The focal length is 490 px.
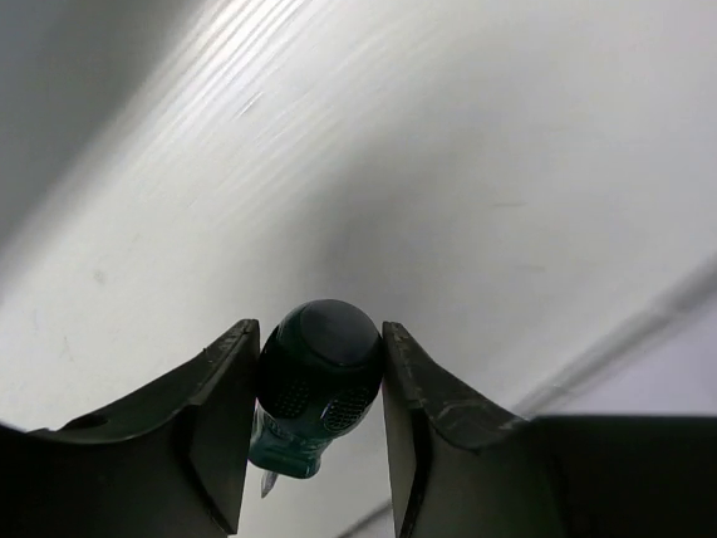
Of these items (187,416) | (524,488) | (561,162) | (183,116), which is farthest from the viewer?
(561,162)

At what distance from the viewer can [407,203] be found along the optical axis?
0.225 meters

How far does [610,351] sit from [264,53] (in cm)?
22.8

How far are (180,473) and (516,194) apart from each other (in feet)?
0.650

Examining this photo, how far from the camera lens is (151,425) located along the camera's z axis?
0.069 metres

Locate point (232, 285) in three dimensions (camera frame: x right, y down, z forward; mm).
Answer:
(-59, 8, 230)

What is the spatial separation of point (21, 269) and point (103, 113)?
0.270 ft

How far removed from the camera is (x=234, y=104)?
201mm

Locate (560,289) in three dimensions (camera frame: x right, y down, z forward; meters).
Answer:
(0.101, 0.011, 0.251)

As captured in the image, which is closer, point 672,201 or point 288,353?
point 288,353

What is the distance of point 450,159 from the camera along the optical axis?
0.220 metres

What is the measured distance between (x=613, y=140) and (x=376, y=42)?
0.115 metres

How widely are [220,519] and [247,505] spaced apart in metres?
0.212

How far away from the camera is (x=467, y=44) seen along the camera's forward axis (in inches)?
8.02

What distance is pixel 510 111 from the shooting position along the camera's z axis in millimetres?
216

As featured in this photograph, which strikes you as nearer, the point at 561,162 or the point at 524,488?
the point at 524,488

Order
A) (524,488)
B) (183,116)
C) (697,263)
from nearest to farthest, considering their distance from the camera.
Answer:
(524,488) < (183,116) < (697,263)

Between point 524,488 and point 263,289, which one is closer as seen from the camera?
point 524,488

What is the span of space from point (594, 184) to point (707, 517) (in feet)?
0.743

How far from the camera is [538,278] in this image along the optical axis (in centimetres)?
24.7

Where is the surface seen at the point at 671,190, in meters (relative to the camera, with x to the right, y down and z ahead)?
(0.148, -0.037, 0.238)

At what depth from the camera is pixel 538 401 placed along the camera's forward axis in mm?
275

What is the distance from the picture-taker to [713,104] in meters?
0.225
